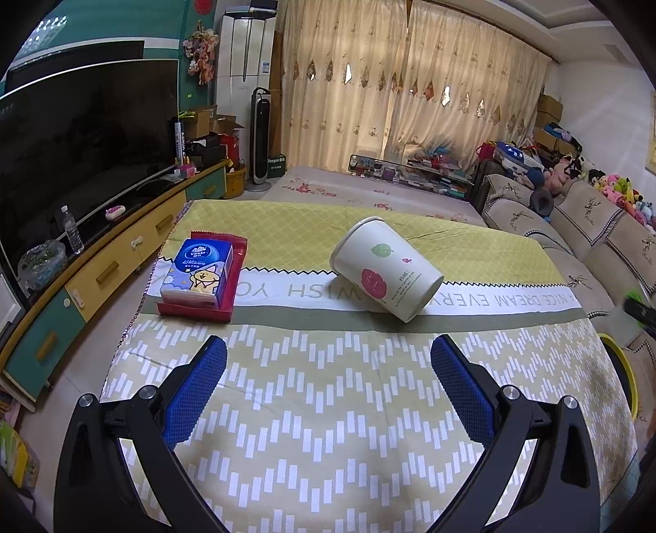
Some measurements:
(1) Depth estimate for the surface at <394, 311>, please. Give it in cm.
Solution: 20.5cm
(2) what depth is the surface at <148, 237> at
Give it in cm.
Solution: 117.9cm
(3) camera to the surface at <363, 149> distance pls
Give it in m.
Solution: 2.527m
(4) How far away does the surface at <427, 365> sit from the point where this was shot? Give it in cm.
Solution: 18.4cm
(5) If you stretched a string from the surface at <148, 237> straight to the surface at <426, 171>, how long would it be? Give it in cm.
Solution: 244.1cm
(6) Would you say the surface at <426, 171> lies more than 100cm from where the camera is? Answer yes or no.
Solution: Yes
